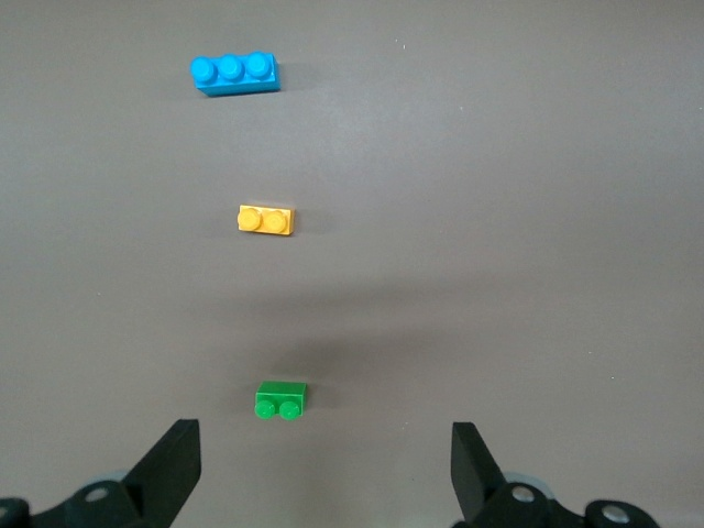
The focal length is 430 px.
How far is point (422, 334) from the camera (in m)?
0.590
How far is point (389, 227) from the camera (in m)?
0.562
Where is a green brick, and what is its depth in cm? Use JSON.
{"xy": [281, 400], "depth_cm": 55.8}
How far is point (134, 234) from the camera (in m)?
0.561
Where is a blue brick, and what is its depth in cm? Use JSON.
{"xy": [233, 73], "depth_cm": 48.4}
